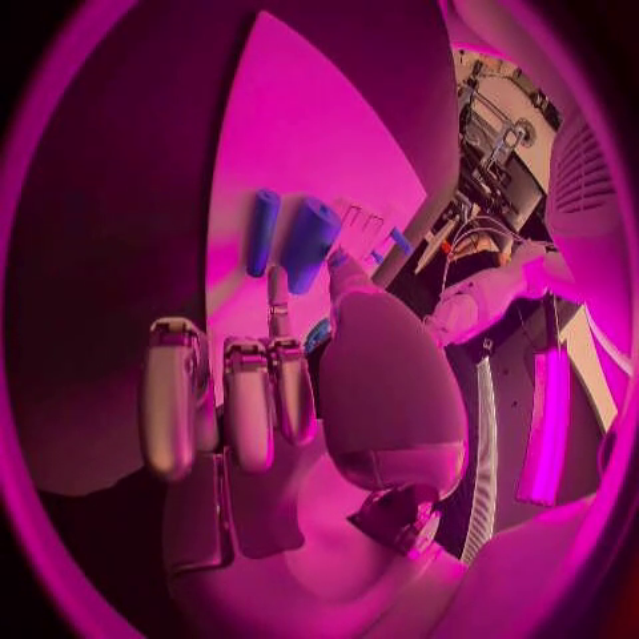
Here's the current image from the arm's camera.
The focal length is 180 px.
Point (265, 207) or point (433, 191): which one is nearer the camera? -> point (265, 207)
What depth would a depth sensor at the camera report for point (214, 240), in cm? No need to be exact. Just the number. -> 10
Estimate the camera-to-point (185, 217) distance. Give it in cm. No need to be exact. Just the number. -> 8
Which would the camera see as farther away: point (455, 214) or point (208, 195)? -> point (455, 214)
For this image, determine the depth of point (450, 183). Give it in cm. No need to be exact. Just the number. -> 37
